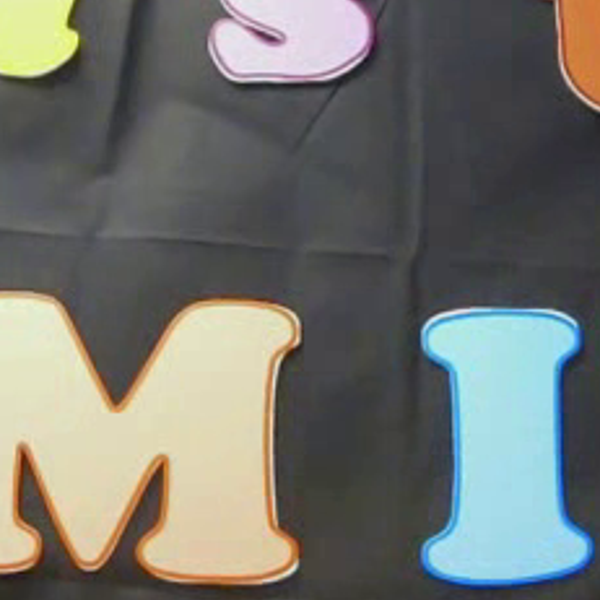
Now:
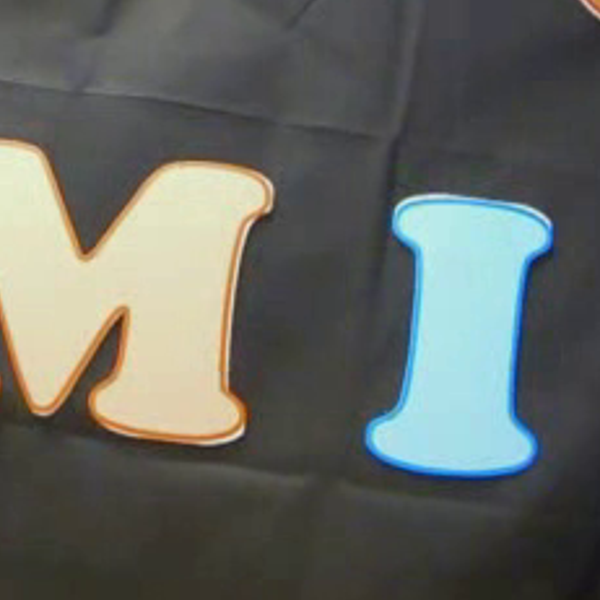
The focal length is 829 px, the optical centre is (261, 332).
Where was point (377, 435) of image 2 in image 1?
[433, 554]
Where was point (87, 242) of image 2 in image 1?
[116, 392]
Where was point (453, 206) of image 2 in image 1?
[479, 319]
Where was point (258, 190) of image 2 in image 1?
[283, 324]
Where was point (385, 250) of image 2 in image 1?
[418, 371]
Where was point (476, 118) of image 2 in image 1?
[490, 225]
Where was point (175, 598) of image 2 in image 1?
out of view
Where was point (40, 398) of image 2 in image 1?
[86, 553]
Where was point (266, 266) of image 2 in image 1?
[301, 400]
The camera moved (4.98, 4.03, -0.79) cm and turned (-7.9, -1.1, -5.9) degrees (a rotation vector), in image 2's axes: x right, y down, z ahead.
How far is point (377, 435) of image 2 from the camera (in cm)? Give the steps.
Match in image 1: (433, 554)
Lens distortion: too large to triangulate
Estimated depth ≈ 82.1 cm
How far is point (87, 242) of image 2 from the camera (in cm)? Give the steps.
Match in image 1: (116, 392)
Lens distortion: too large to triangulate
Estimated depth ≈ 83.1 cm
